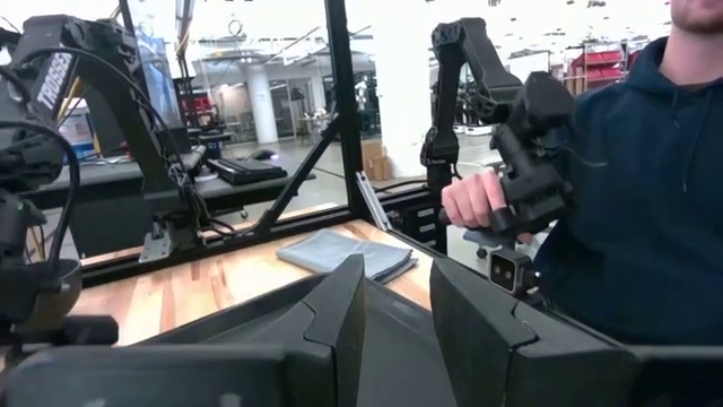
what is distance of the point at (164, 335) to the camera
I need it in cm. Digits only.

43.2

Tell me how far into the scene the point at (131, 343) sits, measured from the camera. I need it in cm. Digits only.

45.6

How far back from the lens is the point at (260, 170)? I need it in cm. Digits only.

104.9

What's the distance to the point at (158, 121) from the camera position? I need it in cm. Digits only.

61.3

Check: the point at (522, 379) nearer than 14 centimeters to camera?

Yes

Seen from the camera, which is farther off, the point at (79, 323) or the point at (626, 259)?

point at (626, 259)

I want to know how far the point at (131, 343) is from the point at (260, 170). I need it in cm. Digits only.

65.5

